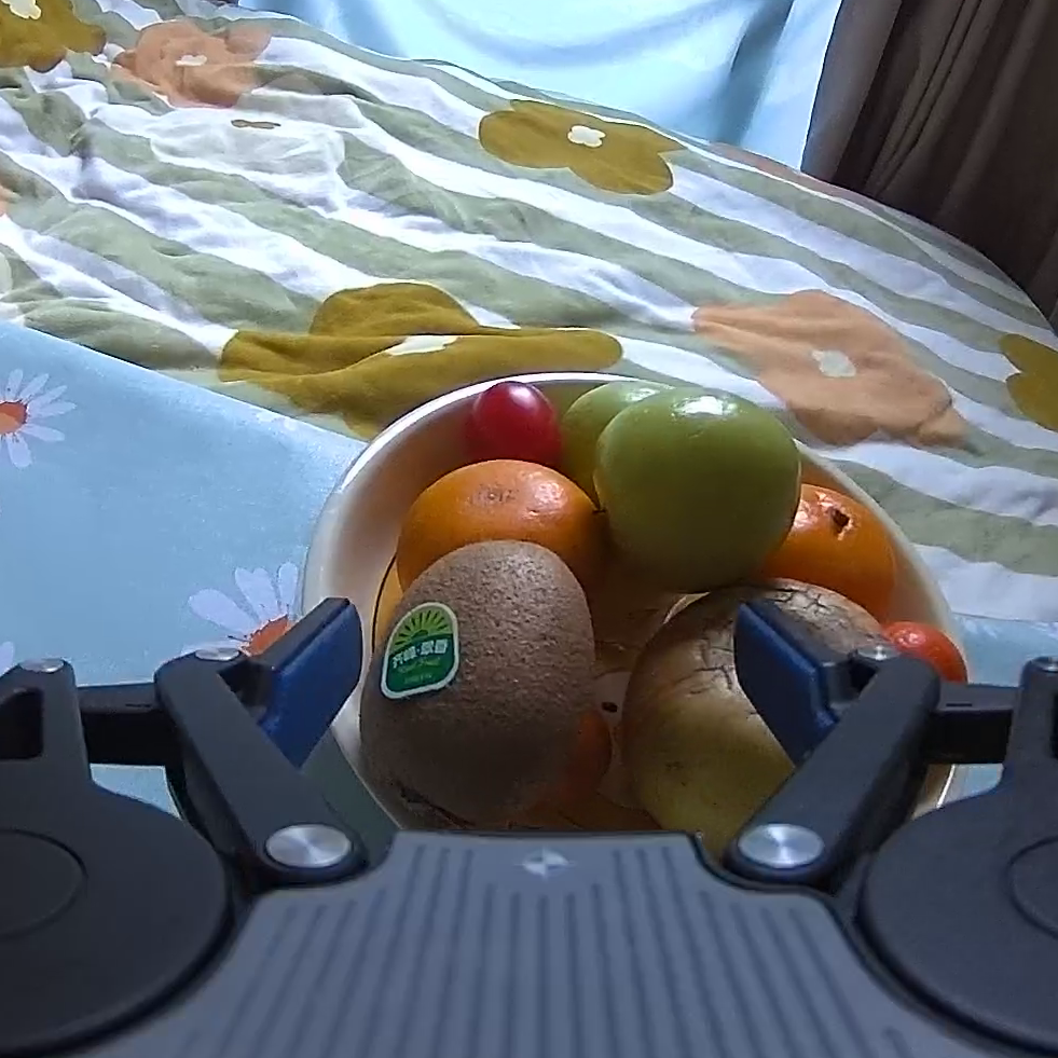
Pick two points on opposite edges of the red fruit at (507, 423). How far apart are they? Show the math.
Actual size ~ 2.9 cm
Endpoints: (466, 420), (558, 427)
Size in the image = sqrt((558 - 466)**2 + (427 - 420)**2) = 92 px
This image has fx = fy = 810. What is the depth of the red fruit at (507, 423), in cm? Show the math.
Distance from the camera = focal length * actual size / size in the image = 810 * 2.9 / 92 = 25.5 cm
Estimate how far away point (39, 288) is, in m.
0.60
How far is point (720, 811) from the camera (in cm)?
16.0
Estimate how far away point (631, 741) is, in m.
0.18
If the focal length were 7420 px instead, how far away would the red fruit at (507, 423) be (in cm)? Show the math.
Distance from the camera = focal length * actual size / size in the image = 7420 * 2.9 / 92 = 233.9 cm
